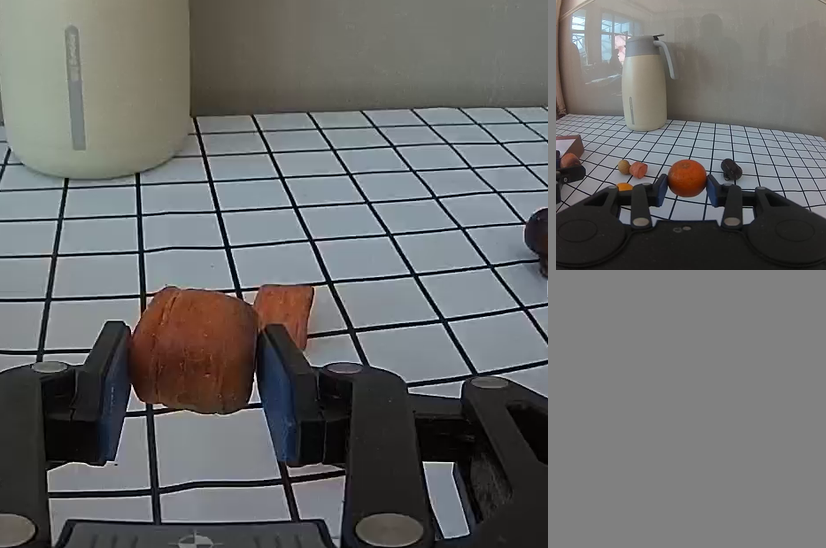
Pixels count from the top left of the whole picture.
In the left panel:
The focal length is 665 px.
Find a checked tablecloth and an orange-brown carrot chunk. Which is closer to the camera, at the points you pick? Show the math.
Checked tablecloth: at (373, 189), depth ≈ 41.9 cm
Orange-brown carrot chunk: at (193, 358), depth ≈ 13.4 cm
Comparison: 13.4 < 41.9
Closer to the camera: orange-brown carrot chunk
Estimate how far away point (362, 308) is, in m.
0.310
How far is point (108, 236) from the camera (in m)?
0.373
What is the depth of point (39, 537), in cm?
6.1
